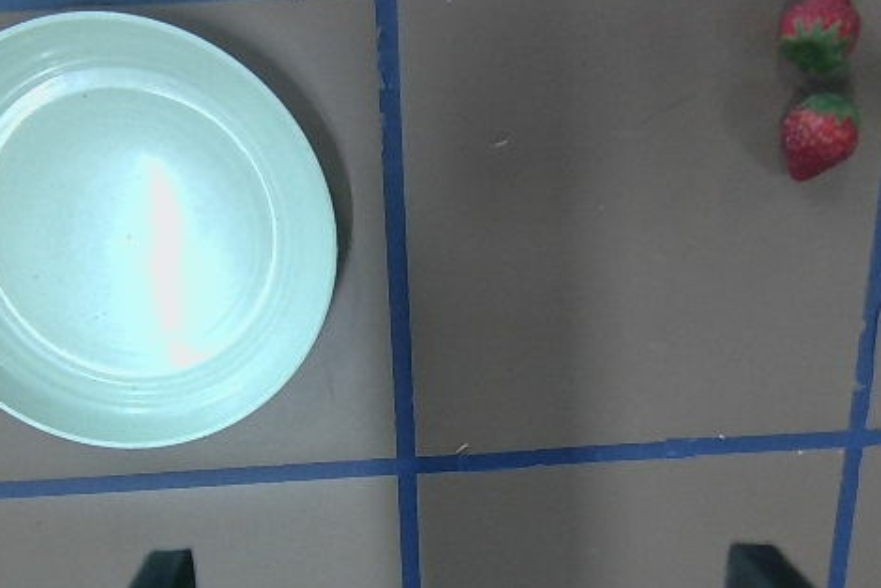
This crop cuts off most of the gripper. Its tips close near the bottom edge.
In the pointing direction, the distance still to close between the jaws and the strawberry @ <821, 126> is 25.4 cm.
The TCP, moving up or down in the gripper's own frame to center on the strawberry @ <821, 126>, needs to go 8.8 cm up.
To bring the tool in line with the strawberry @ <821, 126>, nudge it right.
